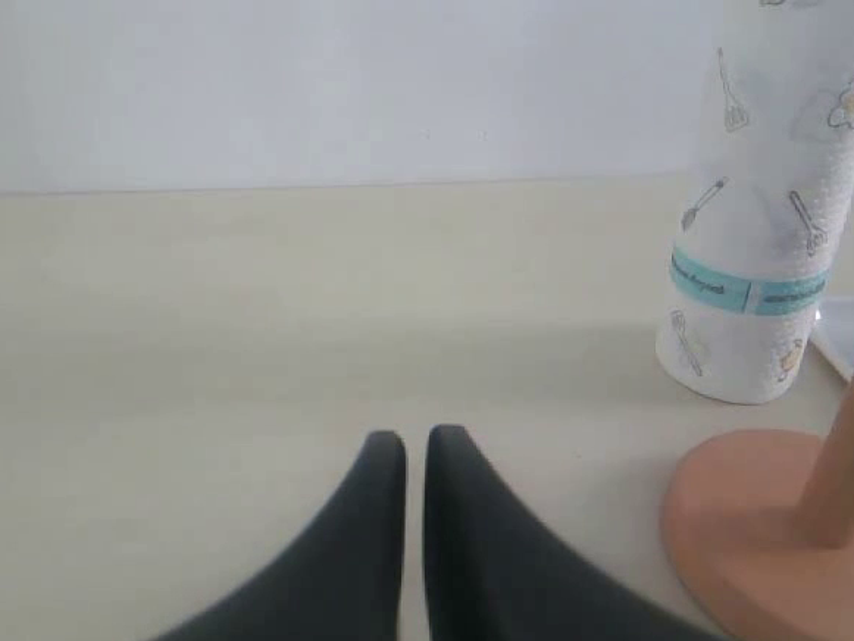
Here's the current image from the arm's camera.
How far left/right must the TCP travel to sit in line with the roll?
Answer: Right 0.174 m
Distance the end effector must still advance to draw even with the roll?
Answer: Approx. 0.250 m
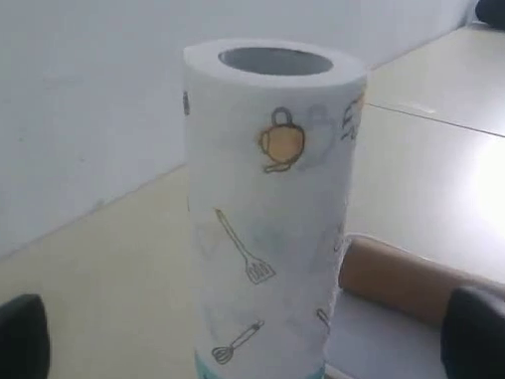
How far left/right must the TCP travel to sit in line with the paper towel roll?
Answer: Right 0.008 m
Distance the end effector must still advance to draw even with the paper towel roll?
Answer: Approx. 0.094 m
